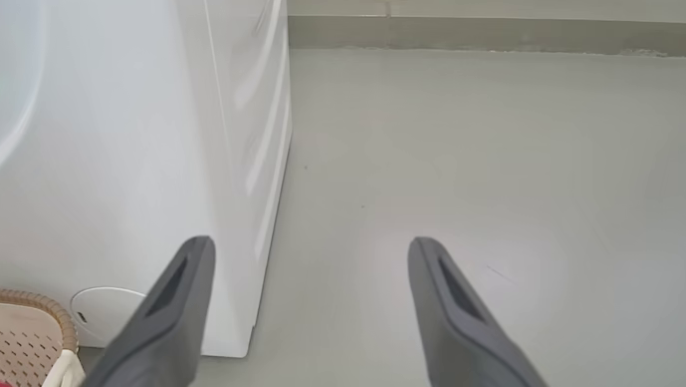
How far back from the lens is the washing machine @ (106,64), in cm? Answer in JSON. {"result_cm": 28.5}
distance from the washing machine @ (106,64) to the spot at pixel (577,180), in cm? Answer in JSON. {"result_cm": 71.9}
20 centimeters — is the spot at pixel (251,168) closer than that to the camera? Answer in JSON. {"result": false}
